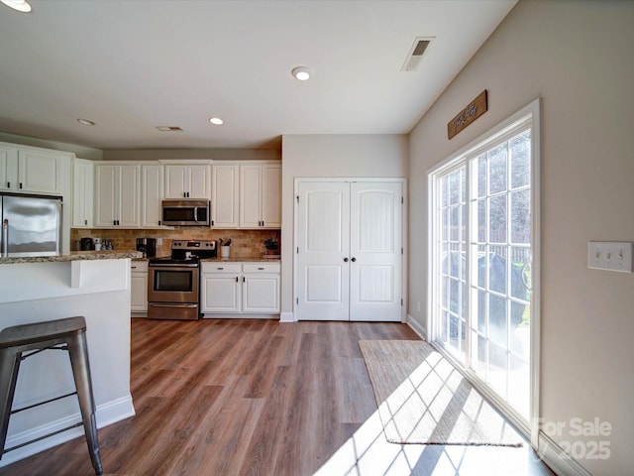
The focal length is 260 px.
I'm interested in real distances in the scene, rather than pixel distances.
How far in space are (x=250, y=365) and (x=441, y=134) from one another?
2917mm

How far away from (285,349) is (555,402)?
2116mm

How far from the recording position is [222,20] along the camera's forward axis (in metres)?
1.67

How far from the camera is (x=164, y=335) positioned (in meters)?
3.10

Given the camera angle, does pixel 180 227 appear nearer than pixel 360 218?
No

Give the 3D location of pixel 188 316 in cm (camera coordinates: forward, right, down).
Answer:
(365, -183, 113)

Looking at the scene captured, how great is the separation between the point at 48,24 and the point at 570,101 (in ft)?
10.3

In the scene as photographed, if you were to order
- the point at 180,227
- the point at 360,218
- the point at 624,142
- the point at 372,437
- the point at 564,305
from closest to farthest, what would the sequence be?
the point at 624,142 → the point at 564,305 → the point at 372,437 → the point at 360,218 → the point at 180,227

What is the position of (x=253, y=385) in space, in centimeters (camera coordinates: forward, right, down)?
(204, -51, 118)

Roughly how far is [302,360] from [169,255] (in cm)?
309

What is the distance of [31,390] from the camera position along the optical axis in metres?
1.37

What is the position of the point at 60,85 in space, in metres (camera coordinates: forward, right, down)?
(2.42, -2.43, -1.44)

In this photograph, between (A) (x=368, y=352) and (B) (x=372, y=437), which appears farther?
(A) (x=368, y=352)

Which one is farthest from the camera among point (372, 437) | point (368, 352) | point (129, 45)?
point (368, 352)

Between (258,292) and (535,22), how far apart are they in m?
3.63

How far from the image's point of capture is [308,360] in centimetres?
246

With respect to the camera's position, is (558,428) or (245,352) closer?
(558,428)

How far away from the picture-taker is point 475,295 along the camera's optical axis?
208 cm

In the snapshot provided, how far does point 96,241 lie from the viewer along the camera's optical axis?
418 cm

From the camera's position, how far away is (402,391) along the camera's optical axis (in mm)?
1959

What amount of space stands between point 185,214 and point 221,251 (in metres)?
0.79

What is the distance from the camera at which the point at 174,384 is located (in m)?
2.06

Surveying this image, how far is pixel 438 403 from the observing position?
1.82 meters
